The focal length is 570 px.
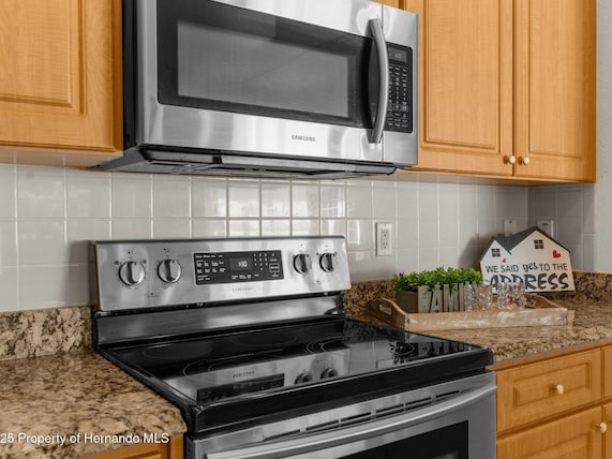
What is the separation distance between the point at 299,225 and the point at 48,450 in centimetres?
107

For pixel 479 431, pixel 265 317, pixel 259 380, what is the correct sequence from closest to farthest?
1. pixel 259 380
2. pixel 479 431
3. pixel 265 317

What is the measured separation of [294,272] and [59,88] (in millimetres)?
807

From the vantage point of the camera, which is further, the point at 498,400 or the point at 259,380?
the point at 498,400

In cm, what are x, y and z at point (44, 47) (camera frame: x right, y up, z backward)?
(-50, 35, -109)

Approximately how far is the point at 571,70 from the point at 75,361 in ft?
6.21

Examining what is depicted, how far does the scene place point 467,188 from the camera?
220 centimetres

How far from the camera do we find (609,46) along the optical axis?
211 centimetres

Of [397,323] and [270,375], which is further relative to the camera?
[397,323]

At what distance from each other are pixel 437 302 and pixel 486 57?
2.59 ft

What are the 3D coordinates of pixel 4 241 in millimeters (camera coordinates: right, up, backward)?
(-705, -29, -1345)

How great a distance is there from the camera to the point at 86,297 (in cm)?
144

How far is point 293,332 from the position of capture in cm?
158

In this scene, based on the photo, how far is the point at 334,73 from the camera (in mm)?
1405

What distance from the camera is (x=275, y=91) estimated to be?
131cm

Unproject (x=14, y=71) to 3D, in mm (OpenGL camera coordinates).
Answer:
(-538, 292, -1062)

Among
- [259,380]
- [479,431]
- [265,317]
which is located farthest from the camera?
[265,317]

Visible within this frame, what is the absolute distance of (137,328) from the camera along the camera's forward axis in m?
1.41

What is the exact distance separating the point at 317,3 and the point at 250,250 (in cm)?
67

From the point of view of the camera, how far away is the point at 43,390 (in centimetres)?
105

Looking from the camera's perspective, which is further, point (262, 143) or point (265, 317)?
point (265, 317)

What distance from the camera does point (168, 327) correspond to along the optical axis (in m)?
1.45

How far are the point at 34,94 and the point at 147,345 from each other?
0.65 m
